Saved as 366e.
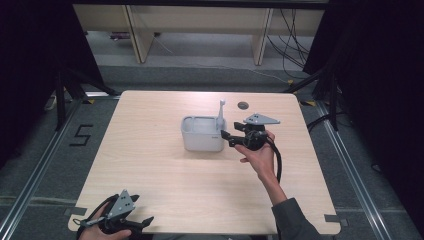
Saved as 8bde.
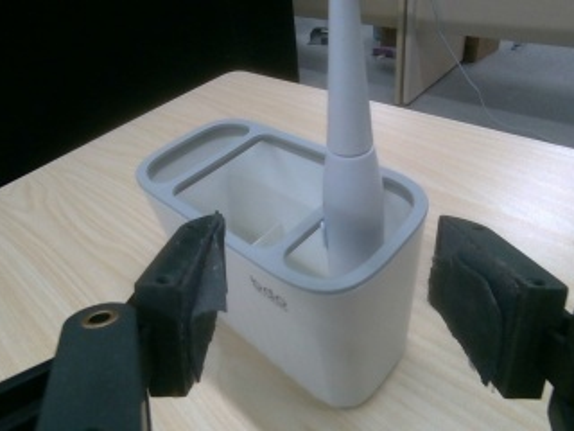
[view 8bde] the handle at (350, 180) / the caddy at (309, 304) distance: 0.047m
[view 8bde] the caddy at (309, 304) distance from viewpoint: 0.143m
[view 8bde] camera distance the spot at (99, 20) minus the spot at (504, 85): -0.966m
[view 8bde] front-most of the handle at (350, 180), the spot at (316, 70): The handle at (350, 180)
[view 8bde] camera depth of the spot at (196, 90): 0.560m
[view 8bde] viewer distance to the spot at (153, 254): 0.322m
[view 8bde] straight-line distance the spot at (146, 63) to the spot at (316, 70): 1.480m
